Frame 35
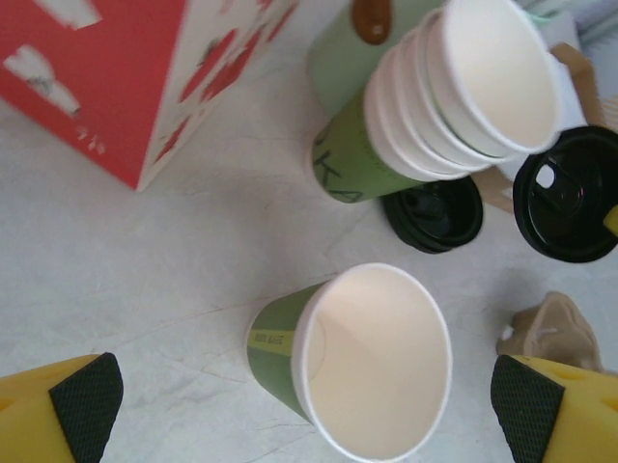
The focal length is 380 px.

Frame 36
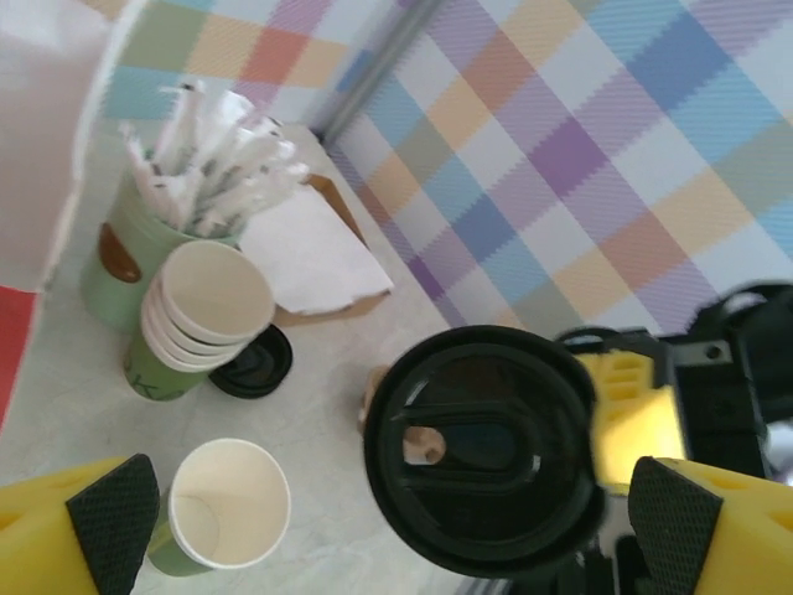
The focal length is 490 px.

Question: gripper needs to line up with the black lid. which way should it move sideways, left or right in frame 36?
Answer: Left.

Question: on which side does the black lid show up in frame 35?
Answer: Right.

